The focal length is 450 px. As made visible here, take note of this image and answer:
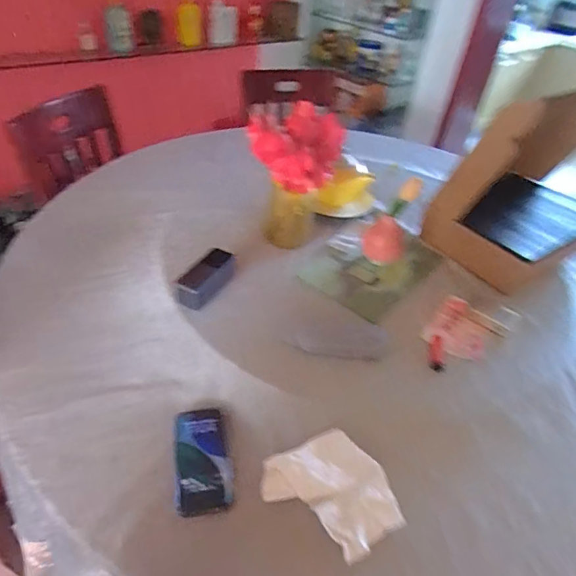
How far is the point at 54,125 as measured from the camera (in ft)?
4.804

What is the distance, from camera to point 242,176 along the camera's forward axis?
1158 mm

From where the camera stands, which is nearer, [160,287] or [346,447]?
[346,447]

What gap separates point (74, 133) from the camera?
4.957 feet

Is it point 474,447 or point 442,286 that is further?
point 442,286

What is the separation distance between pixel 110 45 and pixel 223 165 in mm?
1391

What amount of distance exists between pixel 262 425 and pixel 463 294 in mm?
497

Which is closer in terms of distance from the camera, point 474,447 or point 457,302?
point 474,447

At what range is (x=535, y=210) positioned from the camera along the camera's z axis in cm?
110.3

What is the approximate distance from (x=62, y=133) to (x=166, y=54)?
3.835ft

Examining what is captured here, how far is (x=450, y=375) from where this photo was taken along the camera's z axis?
75.9 centimetres

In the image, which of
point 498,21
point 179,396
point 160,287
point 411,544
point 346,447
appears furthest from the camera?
point 498,21

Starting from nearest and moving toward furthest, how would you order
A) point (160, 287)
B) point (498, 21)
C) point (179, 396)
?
point (179, 396), point (160, 287), point (498, 21)

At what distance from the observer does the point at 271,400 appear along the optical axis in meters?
0.707

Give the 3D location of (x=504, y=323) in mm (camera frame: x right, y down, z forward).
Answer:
(416, 68, 867)

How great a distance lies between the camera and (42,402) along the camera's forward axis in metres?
0.682

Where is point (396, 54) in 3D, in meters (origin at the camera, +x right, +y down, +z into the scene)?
(0.619, -1.326, 2.560)

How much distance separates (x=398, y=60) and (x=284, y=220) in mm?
2090

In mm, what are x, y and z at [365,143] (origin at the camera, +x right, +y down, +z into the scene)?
(299, -556, 1725)

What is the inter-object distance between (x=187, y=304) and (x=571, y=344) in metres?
0.728

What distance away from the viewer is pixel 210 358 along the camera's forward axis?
745 millimetres

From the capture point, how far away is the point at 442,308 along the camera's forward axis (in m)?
0.879

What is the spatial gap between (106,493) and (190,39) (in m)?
2.484
